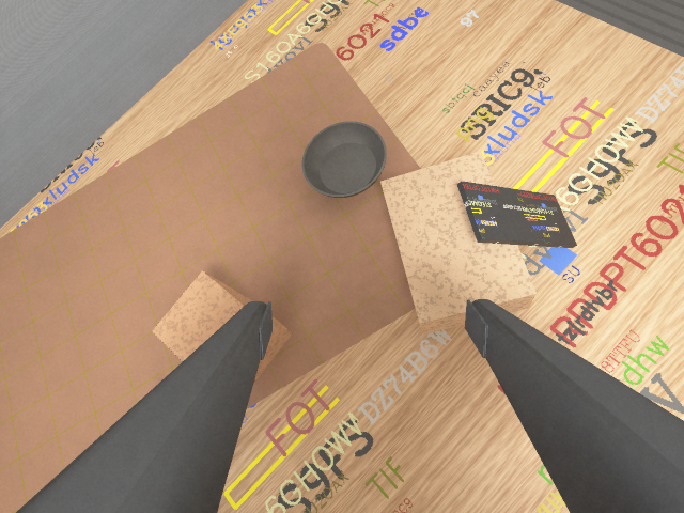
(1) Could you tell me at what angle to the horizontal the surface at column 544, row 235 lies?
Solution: 42 deg
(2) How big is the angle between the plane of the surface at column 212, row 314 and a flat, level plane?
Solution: 0 deg
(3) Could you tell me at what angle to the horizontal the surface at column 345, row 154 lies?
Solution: 0 deg
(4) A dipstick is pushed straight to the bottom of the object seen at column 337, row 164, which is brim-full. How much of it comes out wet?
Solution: 1.8 centimetres
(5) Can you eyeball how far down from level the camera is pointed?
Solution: 65 deg
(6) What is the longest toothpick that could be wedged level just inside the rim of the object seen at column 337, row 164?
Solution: 8.1 centimetres
